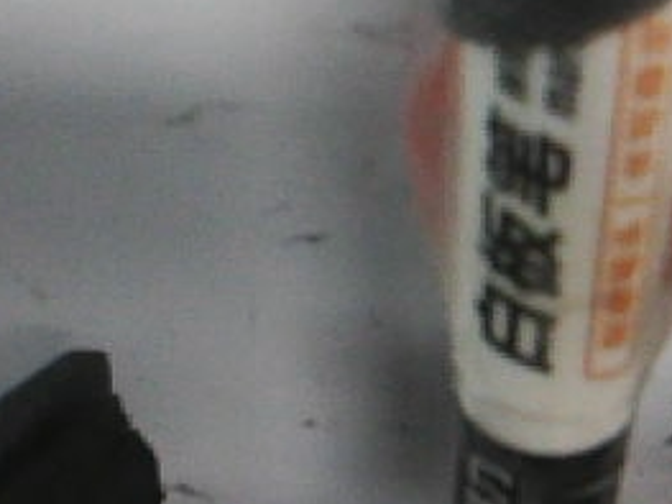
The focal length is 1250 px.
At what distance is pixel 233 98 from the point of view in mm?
115

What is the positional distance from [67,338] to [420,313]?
1.46 inches

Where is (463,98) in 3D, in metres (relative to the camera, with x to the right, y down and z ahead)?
(0.009, -0.011, 0.088)

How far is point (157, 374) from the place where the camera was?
13.6 cm

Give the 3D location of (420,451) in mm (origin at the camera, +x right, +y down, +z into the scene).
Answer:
(9, 21, 136)

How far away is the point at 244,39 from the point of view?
0.11m

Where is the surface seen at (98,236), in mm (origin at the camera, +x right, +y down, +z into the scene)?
(-23, -2, 127)

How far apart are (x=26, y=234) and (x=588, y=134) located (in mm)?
66

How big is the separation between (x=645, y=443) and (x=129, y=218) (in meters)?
0.06

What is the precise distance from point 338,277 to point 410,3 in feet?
0.10

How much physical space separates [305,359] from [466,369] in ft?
0.11

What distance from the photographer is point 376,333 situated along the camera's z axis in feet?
0.42

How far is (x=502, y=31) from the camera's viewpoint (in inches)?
3.18

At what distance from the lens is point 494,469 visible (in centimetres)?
10.3

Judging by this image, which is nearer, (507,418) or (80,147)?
(507,418)

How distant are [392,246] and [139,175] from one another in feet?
0.08

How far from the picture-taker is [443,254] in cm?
9.8

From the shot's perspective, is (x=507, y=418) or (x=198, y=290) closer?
(x=507, y=418)

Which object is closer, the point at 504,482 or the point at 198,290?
the point at 504,482

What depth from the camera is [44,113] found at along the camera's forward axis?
120 mm

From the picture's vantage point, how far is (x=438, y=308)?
0.12 meters
